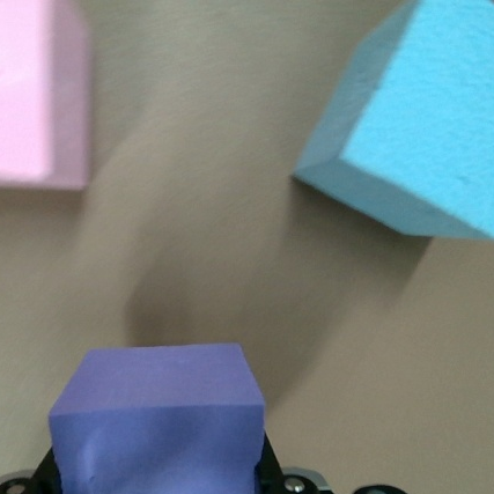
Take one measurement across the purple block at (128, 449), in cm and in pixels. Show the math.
Physical size ~ 5.8 cm
Endpoints: (54, 449), (260, 449)
Size in pixels = 260 - 54 = 206 px
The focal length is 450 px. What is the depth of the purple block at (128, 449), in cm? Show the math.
Depth = focal length * physical size / size in pixels = 450 * 5.8 / 206 = 12.7 cm
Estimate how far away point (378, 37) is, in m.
0.16
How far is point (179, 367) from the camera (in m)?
0.16
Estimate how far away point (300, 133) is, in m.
0.19
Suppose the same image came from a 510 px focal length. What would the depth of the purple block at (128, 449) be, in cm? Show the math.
Depth = focal length * physical size / size in pixels = 510 * 5.8 / 206 = 14.4 cm
